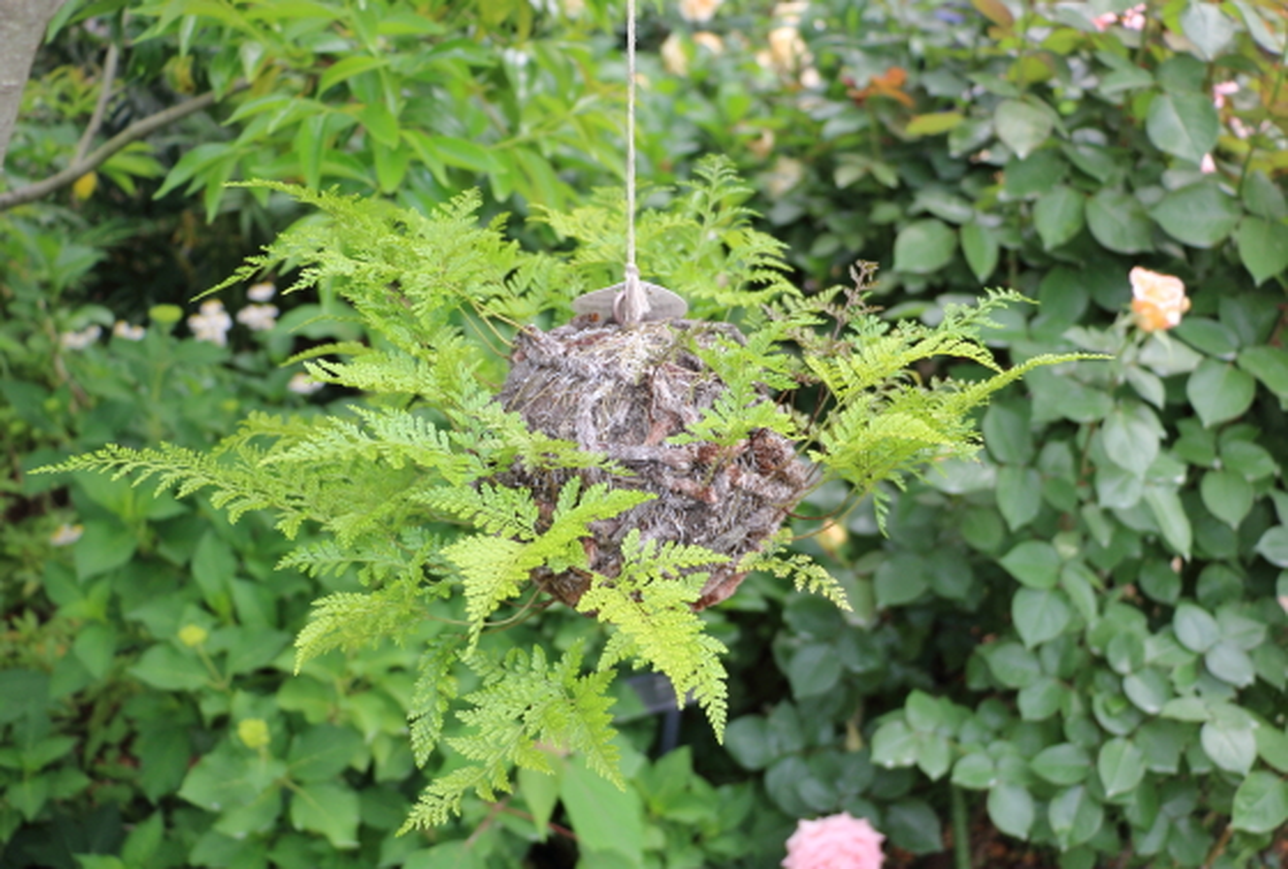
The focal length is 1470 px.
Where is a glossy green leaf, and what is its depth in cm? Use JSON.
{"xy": [1199, 214], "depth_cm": 122.2}
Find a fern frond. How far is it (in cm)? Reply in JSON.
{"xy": [201, 477], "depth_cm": 74.3}
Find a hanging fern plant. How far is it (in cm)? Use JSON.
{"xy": [550, 483], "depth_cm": 74.3}
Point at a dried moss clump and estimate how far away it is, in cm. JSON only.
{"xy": [635, 435], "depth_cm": 76.1}
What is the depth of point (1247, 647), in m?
1.266
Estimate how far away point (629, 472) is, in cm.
71.8
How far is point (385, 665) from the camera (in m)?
1.287
